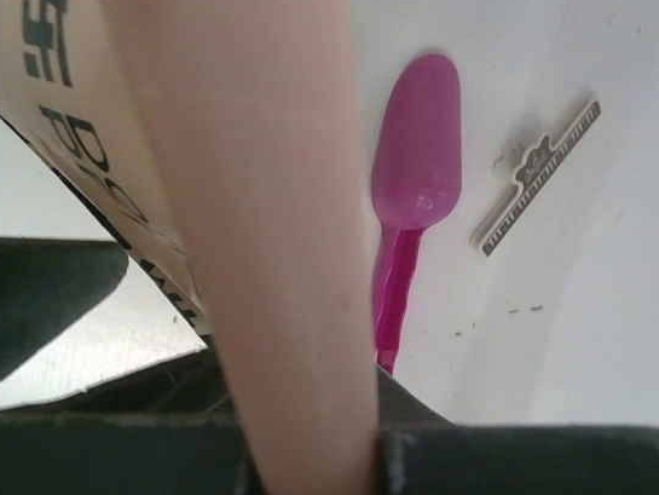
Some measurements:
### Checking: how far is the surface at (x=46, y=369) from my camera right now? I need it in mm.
roughly 325 millimetres

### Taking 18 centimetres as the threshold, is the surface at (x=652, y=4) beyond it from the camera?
yes

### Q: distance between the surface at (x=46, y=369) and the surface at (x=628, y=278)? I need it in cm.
roughly 47.2 centimetres

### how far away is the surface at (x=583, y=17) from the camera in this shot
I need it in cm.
roughly 39.4 centimetres

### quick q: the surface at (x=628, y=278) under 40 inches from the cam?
yes

